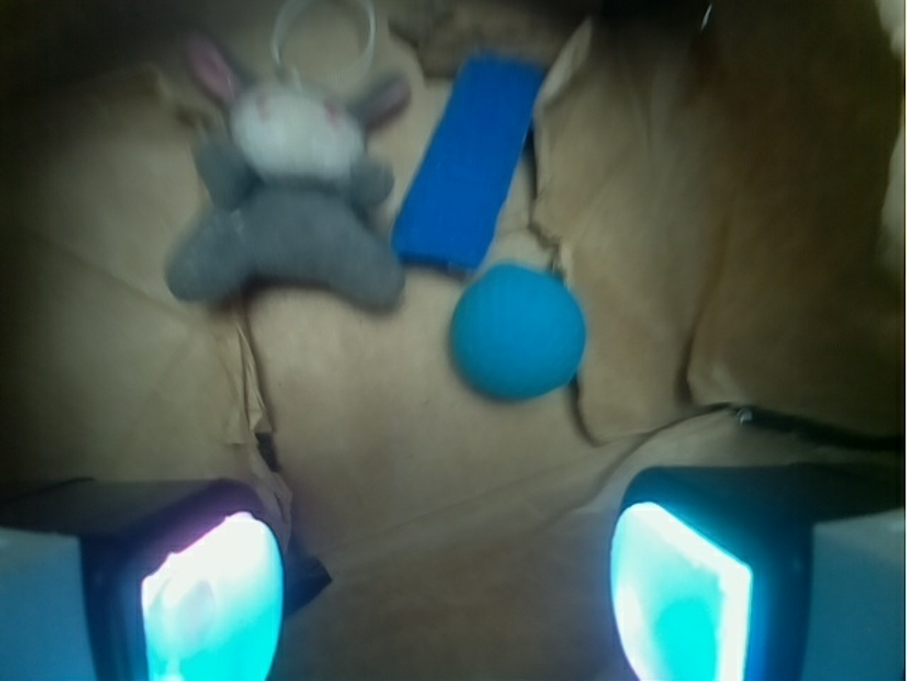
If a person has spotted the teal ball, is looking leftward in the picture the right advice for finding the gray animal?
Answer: Yes
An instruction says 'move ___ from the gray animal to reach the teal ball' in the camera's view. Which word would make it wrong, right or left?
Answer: Left
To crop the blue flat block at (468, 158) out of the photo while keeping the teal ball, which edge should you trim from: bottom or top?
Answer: Top
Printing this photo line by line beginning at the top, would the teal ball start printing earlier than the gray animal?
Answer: No
